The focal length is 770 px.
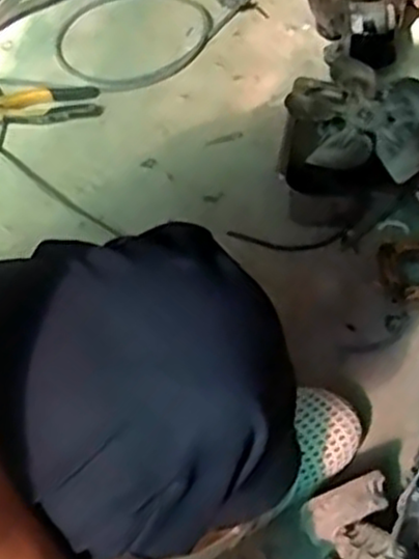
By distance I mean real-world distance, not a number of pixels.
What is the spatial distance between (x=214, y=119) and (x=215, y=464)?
736mm

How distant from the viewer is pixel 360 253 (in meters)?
0.895

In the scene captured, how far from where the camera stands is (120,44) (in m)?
1.107

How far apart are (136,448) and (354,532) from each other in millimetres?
415

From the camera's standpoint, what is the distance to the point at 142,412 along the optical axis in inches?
12.16

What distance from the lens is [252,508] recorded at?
0.463 meters

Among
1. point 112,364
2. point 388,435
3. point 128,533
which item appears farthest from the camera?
point 388,435

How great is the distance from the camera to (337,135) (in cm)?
89.0

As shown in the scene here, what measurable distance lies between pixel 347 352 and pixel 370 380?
39 millimetres

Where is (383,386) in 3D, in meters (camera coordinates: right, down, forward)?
(0.183, 0.112, 0.805)

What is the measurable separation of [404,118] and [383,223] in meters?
0.125

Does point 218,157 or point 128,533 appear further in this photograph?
point 218,157

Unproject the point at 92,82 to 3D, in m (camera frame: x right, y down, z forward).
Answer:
(-0.156, -0.267, 1.052)

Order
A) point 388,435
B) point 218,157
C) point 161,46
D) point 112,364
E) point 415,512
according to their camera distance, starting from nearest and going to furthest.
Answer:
1. point 112,364
2. point 415,512
3. point 388,435
4. point 218,157
5. point 161,46

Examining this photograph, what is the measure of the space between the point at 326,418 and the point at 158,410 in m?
0.463

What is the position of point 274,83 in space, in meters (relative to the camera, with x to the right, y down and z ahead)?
(0.088, -0.266, 1.034)

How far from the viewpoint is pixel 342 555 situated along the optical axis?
725mm

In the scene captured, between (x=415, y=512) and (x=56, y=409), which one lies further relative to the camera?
(x=415, y=512)

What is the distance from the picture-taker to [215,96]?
1.017 m

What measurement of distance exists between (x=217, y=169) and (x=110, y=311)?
668 millimetres

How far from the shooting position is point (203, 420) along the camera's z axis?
31.1 cm

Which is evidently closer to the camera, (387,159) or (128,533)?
(128,533)

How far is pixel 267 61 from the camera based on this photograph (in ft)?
3.500
